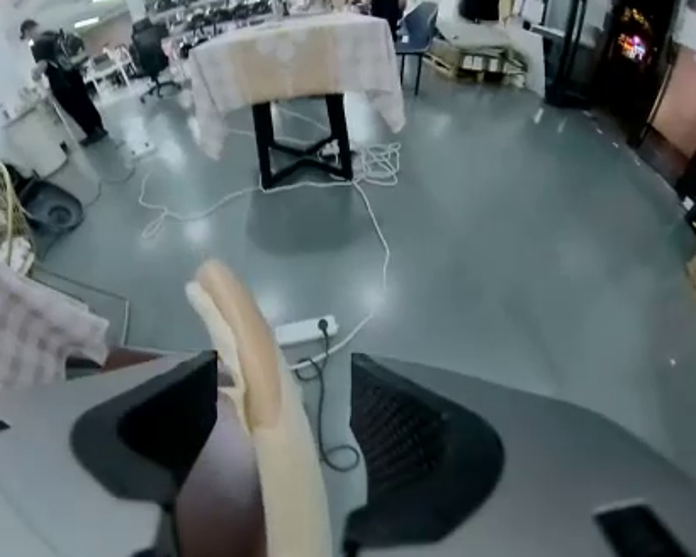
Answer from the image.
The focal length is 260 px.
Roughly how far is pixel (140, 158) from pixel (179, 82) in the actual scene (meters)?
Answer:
~2.43m
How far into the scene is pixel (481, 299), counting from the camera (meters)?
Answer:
~0.95m
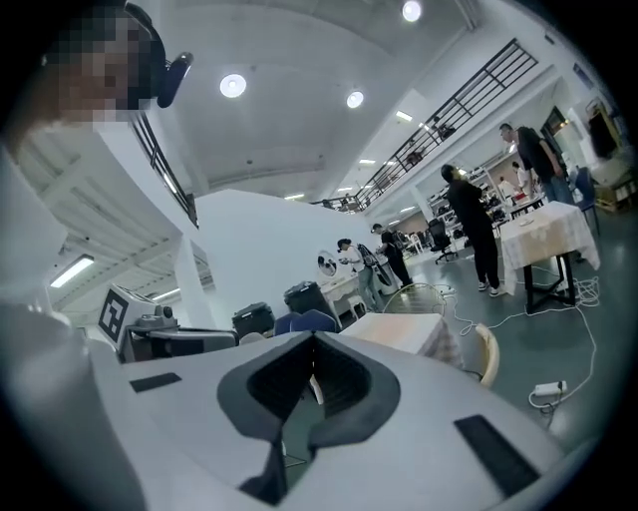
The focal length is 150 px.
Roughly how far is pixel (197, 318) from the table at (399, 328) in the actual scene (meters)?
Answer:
~2.10m
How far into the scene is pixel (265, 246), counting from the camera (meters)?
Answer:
~2.76m
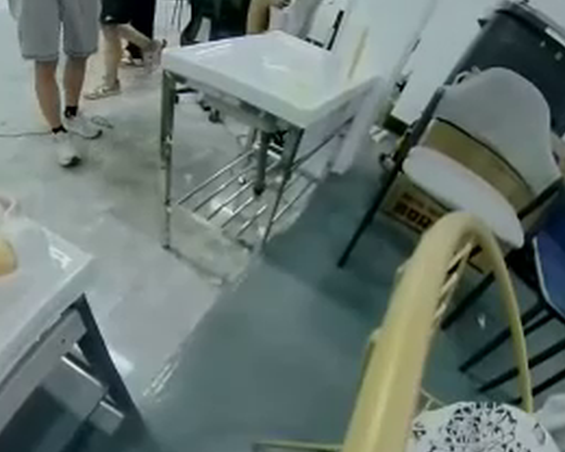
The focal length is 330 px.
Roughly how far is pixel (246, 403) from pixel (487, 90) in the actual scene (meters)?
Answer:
~1.21m
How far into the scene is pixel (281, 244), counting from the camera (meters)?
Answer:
~1.11m
